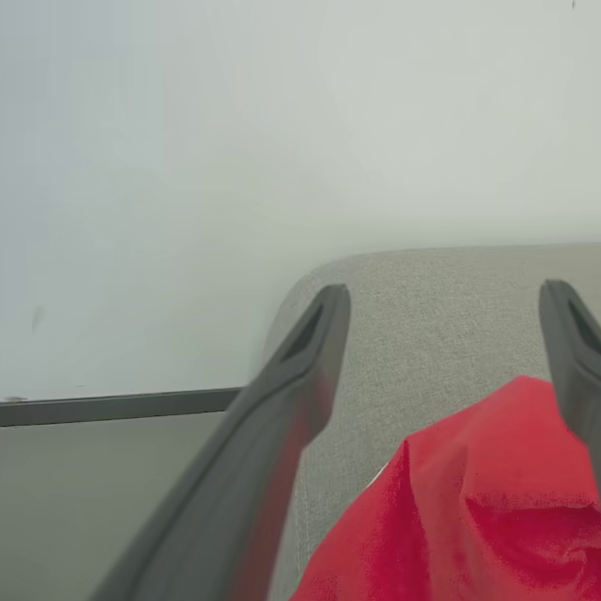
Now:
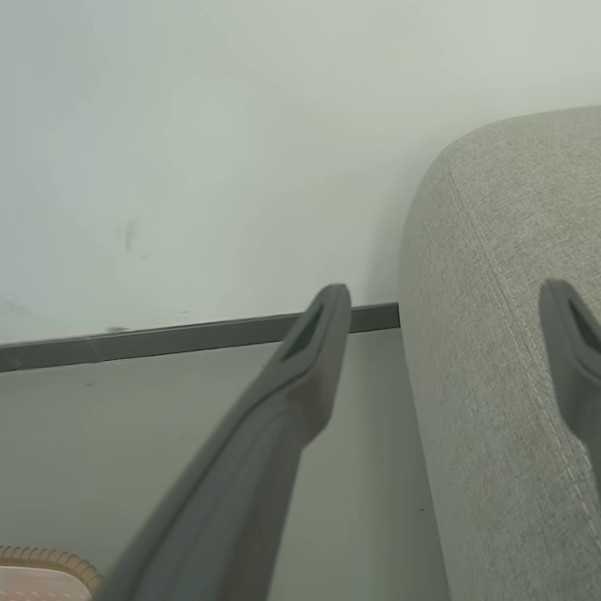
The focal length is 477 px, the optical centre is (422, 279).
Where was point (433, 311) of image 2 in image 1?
hidden
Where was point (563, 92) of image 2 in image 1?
[463, 194]
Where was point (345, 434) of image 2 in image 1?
hidden
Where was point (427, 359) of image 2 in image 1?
hidden
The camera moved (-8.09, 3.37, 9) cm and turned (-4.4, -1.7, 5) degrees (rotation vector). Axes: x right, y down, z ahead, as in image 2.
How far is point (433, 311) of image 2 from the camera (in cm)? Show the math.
In image 1: hidden, so can't triangulate
Depth by eye ≈ 30.0 cm
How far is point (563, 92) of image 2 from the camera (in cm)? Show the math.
In image 1: (463, 194)
Lens distortion: small
Corrected for the turn = (463, 194) rotated by (4.4, 1.7, -5) degrees = (469, 151)
Parallax in x = 469 − 563 = -94 px
Pixels from centre = 469 − 422 = 47 px
Depth = (focal length × move right − pixels from centre × move ahead) ÷ parallax = (477 × (-8.09) − 47 × 9) ÷ (-94) = (-3858.93 − 423) ÷ (-94) = -4281.93 ÷ (-94) = 45.6 cm
